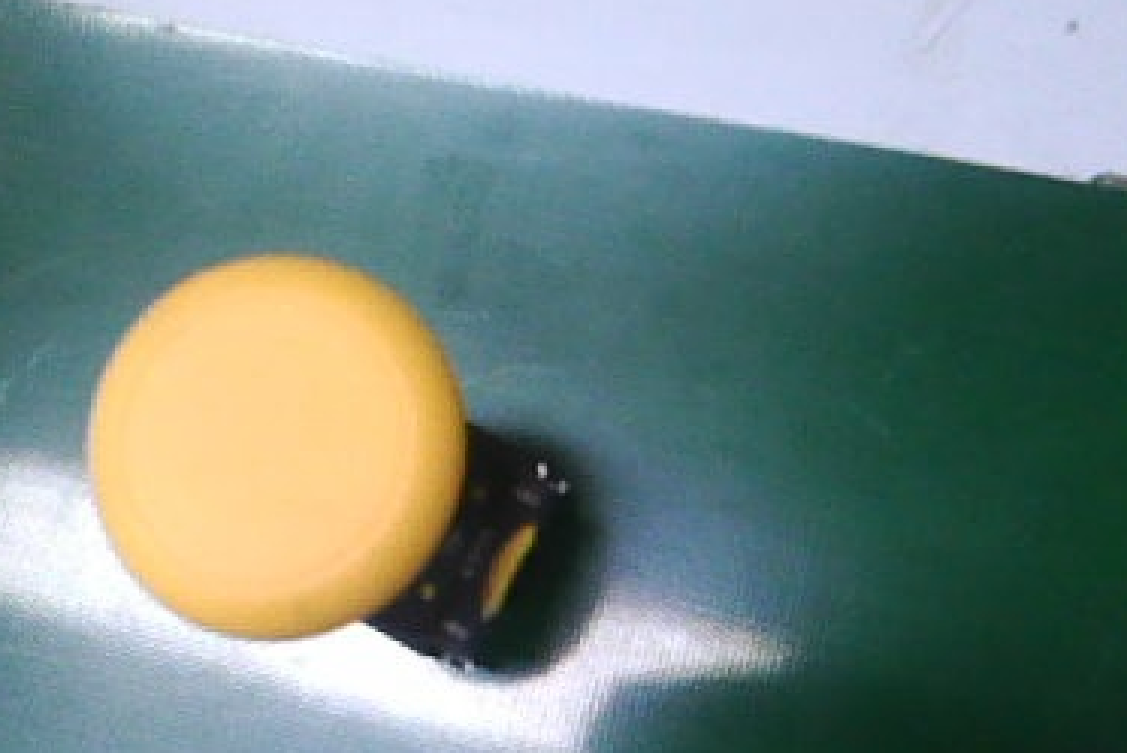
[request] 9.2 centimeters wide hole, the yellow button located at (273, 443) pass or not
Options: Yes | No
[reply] Yes
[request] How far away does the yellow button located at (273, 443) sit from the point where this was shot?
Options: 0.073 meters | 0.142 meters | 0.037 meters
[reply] 0.142 meters
